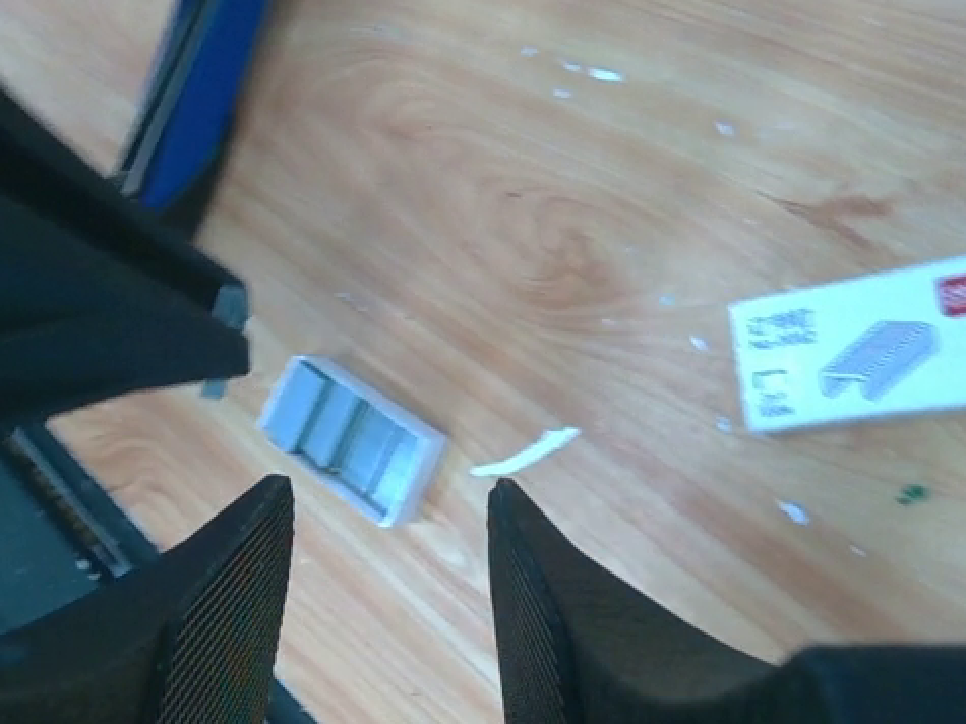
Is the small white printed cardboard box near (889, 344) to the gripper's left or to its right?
Right.
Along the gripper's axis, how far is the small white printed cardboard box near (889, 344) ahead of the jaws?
4.2 centimeters.
